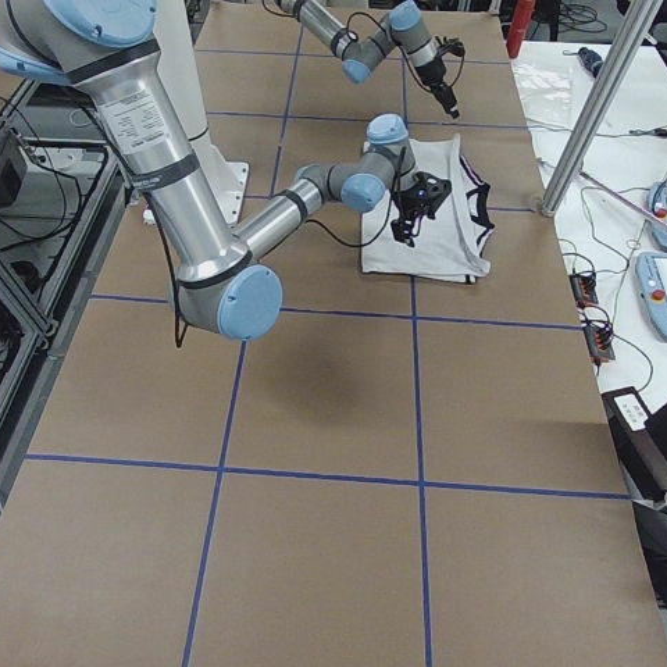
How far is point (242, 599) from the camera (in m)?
0.890
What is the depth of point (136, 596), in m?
0.893
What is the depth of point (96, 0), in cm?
53.9
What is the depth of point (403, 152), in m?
1.014
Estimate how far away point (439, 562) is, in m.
0.925
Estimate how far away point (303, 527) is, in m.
0.957
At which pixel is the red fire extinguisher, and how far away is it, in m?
(520, 20), 2.023 m
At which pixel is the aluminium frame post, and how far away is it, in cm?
(613, 84), 111.6 cm
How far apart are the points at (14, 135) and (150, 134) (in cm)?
155.5
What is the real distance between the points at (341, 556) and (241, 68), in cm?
168.5
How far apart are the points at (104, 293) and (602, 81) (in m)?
1.254
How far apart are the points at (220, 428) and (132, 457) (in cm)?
18.1
